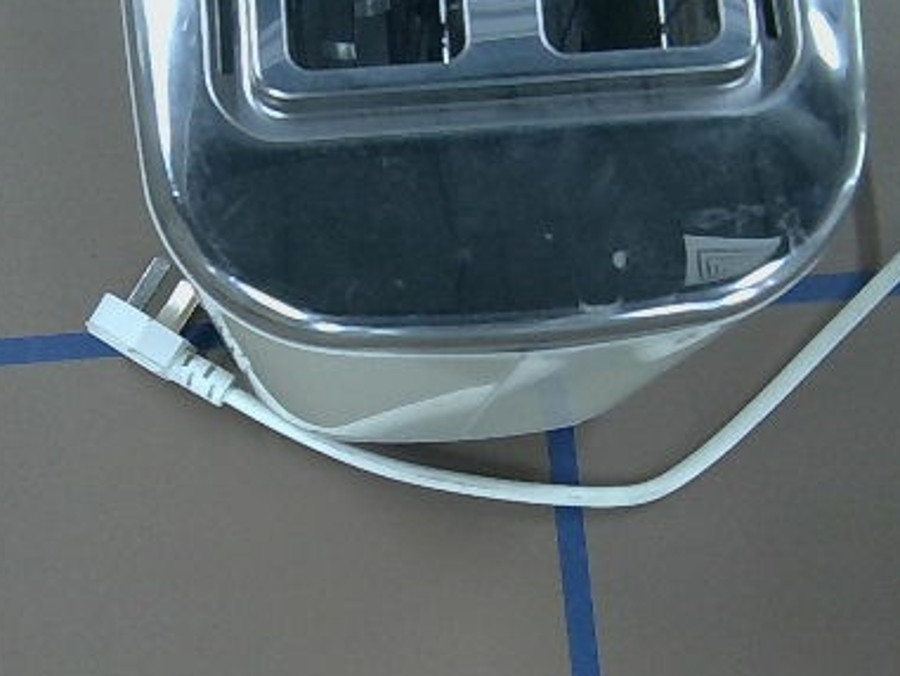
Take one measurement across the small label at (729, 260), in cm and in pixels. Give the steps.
True size ≈ 1.7 cm
Endpoints: (686, 260), (768, 260)
Size in the image = 768 − 686 = 82 px
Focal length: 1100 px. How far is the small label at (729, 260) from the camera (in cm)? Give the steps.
Distance from the camera = focal length × true size ÷ size in the image = 1100 × 1.7 ÷ 82 = 22.8 cm
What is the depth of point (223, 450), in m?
0.400
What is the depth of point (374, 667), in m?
0.389
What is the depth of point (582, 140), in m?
0.221
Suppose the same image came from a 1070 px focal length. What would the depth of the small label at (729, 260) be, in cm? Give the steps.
Distance from the camera = focal length × true size ÷ size in the image = 1070 × 1.7 ÷ 82 = 22.2 cm
